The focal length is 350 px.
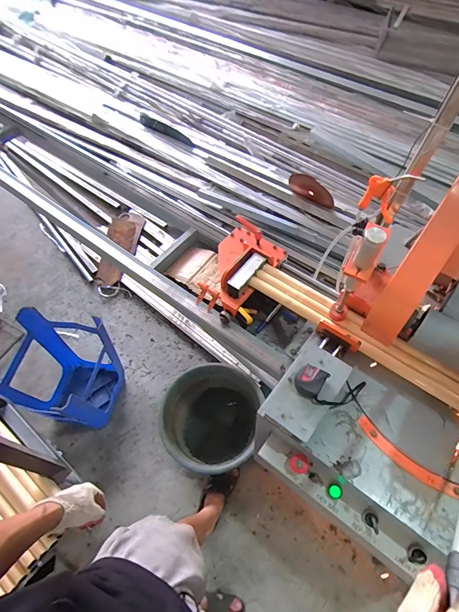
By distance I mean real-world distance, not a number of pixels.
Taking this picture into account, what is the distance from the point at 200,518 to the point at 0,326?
1374 millimetres

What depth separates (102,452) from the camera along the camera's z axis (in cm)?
146.5

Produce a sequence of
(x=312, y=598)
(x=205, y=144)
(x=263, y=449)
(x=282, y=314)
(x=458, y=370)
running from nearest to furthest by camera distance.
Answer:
(x=458, y=370) < (x=263, y=449) < (x=282, y=314) < (x=312, y=598) < (x=205, y=144)

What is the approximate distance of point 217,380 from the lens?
1.493 meters

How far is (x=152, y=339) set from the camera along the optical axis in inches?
67.43

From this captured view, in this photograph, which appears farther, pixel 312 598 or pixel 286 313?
pixel 312 598

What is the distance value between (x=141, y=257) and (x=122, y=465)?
1.154 metres

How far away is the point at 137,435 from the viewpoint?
1.471m

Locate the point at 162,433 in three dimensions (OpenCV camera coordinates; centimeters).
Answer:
(-25.5, 48.8, 135.4)

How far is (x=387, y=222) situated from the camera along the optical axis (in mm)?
849

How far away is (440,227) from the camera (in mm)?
661

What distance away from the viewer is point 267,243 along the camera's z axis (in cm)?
104.6

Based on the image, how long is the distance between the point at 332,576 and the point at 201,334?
1.025 m

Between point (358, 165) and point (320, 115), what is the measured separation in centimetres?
55.0

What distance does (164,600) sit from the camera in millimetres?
509

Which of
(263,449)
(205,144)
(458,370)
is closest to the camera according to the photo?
(458,370)

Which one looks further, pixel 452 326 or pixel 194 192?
pixel 194 192

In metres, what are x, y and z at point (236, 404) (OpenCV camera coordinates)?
(0.030, 0.416, 1.493)

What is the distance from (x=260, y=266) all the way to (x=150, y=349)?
2.996 feet

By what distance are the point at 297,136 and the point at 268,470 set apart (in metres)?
1.991

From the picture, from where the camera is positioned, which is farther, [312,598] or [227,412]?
[227,412]

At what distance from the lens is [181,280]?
1092 mm

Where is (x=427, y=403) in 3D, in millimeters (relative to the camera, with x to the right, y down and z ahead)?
(434, 214, 776)
